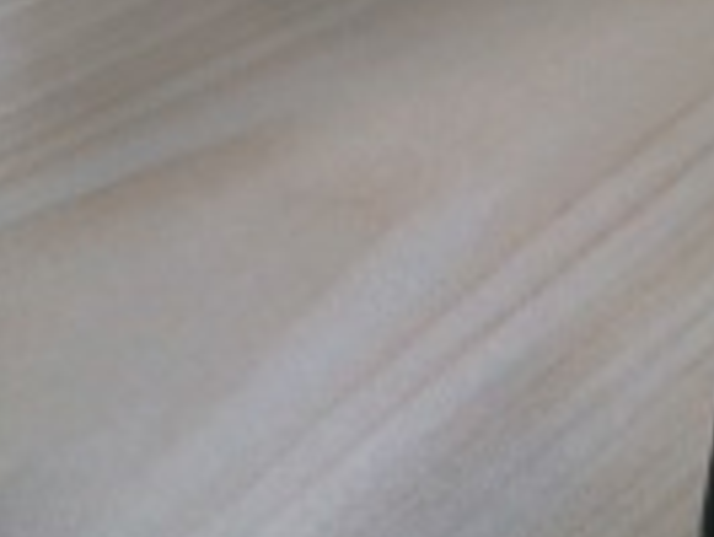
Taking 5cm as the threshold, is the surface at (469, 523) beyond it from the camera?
Yes
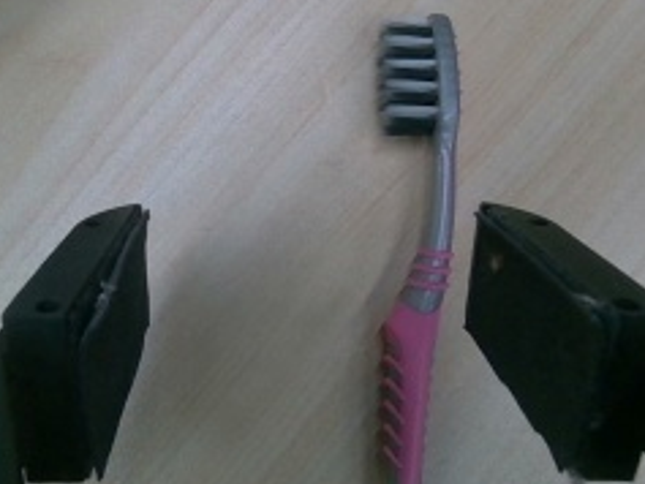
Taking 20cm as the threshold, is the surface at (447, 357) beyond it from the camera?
No
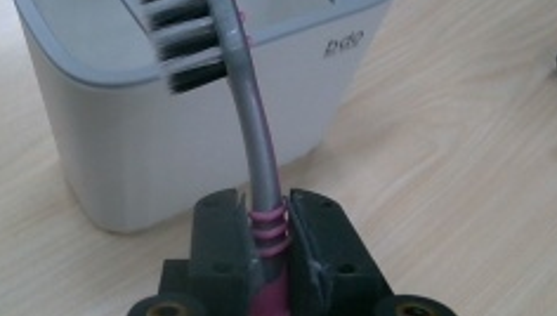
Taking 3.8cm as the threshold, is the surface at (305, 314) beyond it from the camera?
Yes
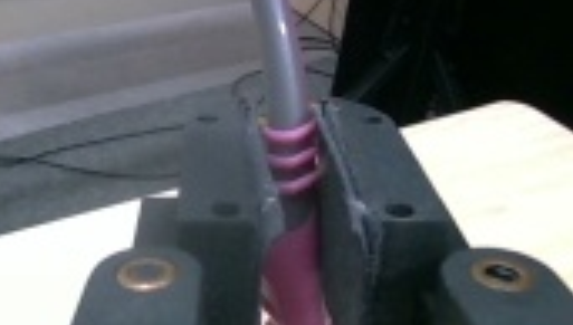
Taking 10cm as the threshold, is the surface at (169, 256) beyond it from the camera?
No
